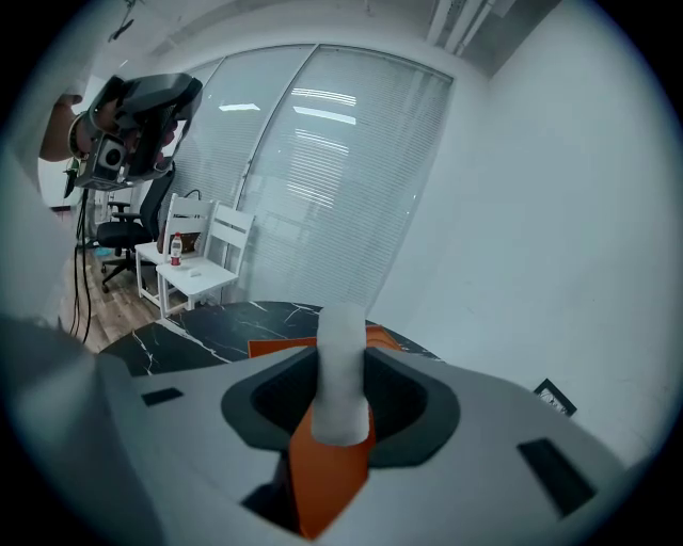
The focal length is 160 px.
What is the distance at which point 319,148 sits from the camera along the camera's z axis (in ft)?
2.734

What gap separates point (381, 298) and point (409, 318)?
0.253 metres

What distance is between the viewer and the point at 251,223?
2.995 feet

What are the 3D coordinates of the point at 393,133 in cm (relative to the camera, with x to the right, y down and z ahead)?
(29.9, -81.7, 77.2)

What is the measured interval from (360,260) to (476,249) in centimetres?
62.9

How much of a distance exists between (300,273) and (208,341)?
0.811 m

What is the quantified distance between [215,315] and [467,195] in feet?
4.185

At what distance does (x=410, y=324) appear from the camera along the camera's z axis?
3.335 feet

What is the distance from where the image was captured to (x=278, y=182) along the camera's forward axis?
89.9 cm

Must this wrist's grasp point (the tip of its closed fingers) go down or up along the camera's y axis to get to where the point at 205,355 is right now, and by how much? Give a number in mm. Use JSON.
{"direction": "down", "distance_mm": 80}

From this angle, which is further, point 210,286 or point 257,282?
point 257,282

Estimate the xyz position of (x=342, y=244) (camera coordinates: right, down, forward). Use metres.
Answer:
(-0.009, -0.148, 0.957)

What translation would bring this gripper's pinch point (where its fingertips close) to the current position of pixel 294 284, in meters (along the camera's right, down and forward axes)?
(-0.321, 0.047, 0.923)

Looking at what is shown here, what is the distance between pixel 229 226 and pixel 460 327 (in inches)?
56.58

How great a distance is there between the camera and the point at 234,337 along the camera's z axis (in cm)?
24.4

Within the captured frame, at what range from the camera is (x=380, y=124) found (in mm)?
763

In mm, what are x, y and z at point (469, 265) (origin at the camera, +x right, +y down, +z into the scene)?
(594, -20, 646)

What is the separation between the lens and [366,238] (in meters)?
0.938

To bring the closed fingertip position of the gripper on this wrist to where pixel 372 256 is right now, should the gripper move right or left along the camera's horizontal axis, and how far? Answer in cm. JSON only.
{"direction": "right", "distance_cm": 18.6}

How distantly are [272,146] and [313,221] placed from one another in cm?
58.8

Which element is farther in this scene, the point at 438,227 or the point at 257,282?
the point at 257,282

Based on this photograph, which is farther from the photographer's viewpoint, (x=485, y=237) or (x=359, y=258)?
(x=359, y=258)

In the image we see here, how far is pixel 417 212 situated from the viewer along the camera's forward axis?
0.867m

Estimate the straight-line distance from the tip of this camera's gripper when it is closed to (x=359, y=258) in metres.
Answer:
0.877

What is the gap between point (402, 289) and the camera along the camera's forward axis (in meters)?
0.981
